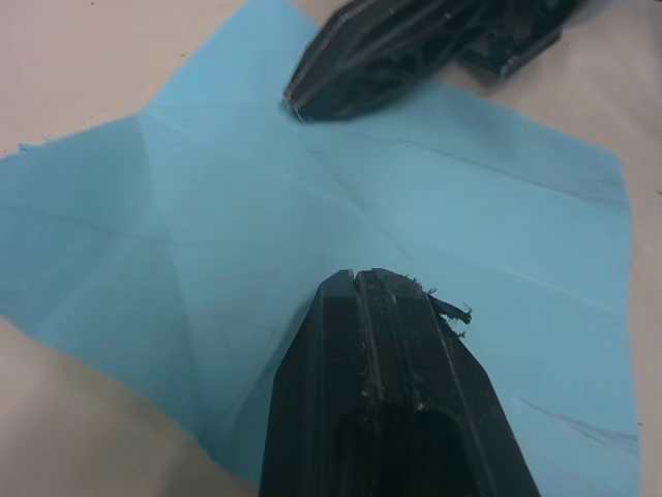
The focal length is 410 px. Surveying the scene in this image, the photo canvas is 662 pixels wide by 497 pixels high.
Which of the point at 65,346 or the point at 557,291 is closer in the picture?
the point at 65,346

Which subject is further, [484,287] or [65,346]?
[484,287]

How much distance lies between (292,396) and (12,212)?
75mm

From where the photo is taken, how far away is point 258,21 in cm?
14.0

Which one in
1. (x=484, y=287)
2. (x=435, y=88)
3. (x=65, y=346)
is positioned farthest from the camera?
(x=435, y=88)

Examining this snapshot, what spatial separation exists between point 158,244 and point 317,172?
45 mm

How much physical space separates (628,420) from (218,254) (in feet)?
0.341

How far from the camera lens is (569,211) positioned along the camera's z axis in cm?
12.5

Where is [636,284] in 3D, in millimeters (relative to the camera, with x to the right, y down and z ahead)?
(89, 11, 117)

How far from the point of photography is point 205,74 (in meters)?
0.126

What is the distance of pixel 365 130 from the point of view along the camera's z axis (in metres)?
0.126

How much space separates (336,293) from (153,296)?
4.2cm

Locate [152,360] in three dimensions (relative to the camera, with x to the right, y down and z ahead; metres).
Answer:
(-0.036, 0.023, 0.081)

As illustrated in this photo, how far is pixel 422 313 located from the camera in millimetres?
70

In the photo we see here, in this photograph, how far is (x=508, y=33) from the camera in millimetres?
129

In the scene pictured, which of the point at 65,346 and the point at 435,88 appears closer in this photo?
the point at 65,346

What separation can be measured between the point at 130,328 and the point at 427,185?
3.33 inches

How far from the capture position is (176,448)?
7.6 centimetres

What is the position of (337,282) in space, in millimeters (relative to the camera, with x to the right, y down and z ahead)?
(1, 7, 81)

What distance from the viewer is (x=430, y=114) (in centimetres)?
13.6

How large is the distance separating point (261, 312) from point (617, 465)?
85 millimetres

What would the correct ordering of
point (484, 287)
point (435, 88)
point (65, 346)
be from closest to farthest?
point (65, 346)
point (484, 287)
point (435, 88)

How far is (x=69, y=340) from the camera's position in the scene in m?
0.080
